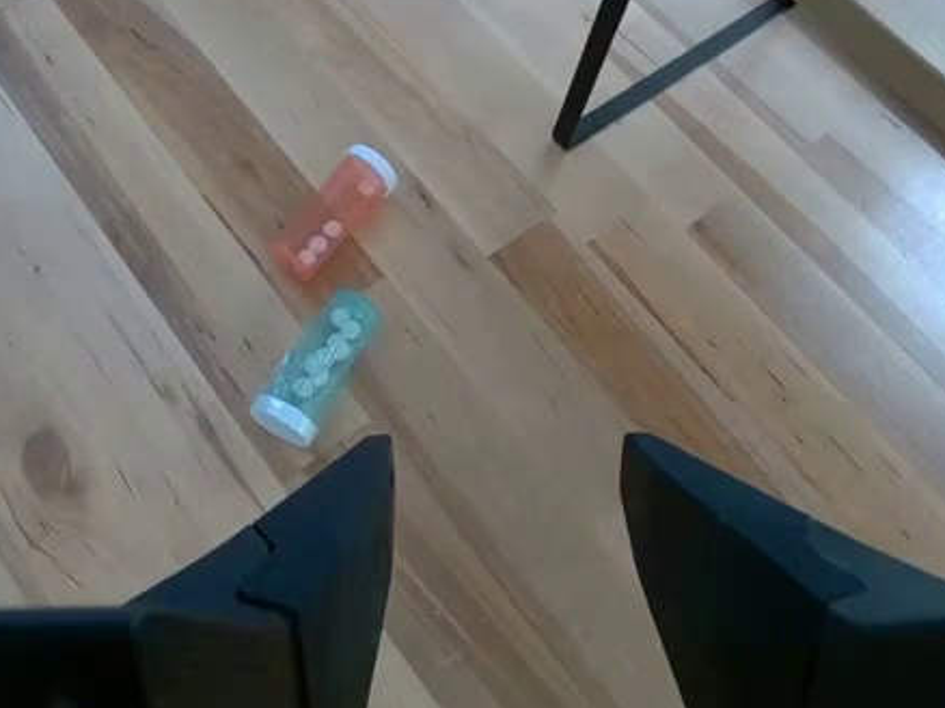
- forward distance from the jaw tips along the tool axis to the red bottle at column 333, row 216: 22.0 cm
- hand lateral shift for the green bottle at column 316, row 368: left: 6.6 cm
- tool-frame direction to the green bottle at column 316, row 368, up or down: down
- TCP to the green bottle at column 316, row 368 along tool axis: 16.0 cm
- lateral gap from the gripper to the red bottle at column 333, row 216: left: 6.6 cm
